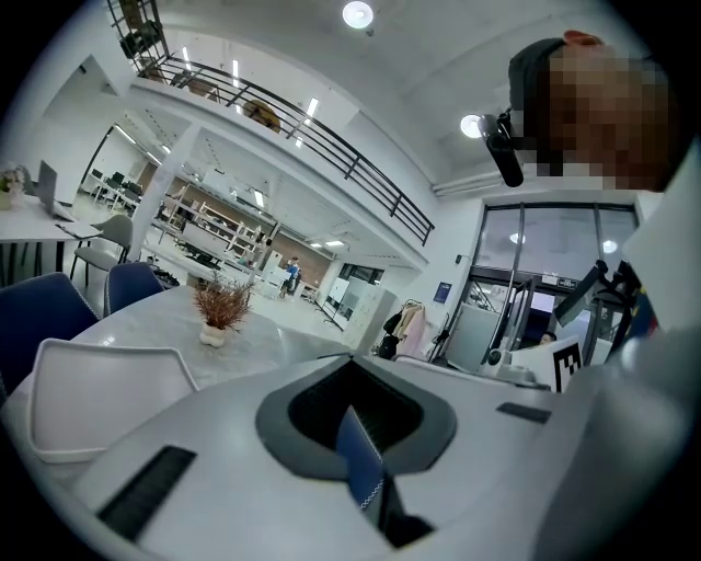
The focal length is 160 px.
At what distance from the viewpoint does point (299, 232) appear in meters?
5.562

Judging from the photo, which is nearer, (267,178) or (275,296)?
(267,178)

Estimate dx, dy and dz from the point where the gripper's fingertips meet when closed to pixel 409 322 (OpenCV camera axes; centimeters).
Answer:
(111.0, 84.3, 281.0)

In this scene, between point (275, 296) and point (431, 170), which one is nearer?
point (431, 170)

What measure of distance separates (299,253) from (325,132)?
3.936m

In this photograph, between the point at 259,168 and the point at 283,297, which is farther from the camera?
the point at 283,297

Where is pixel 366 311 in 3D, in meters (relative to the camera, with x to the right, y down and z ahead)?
(0.444, 0.950, 4.158)

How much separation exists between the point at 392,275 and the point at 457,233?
201.8cm

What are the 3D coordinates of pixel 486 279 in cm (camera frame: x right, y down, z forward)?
(275.8, 10.7, 276.0)

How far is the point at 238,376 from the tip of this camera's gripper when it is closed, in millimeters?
552

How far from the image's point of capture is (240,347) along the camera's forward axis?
1.876ft

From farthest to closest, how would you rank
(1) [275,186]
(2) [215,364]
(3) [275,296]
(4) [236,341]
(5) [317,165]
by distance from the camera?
(3) [275,296], (1) [275,186], (5) [317,165], (4) [236,341], (2) [215,364]

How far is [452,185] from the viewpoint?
11.427 feet

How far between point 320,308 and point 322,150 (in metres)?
4.722

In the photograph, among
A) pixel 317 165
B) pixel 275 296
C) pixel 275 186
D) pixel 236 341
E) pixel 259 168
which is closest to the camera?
pixel 236 341

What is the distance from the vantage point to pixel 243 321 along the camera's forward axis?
0.796 m

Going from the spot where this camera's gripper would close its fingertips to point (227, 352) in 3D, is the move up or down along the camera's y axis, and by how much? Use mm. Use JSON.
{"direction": "down", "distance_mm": 235}

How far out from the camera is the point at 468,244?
3063 mm

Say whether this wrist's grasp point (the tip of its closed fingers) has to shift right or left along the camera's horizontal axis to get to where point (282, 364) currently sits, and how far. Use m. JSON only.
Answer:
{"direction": "left", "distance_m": 0.289}

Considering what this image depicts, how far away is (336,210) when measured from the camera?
305.1 centimetres

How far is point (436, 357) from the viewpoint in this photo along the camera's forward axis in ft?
8.334

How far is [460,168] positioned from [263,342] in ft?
18.781

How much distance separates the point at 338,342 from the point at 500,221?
4.895 meters

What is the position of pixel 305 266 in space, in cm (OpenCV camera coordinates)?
(-158.9, -28.5, 586.7)

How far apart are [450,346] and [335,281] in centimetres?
401.6

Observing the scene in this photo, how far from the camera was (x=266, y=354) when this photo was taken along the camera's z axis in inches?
24.84

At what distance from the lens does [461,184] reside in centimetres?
329.3
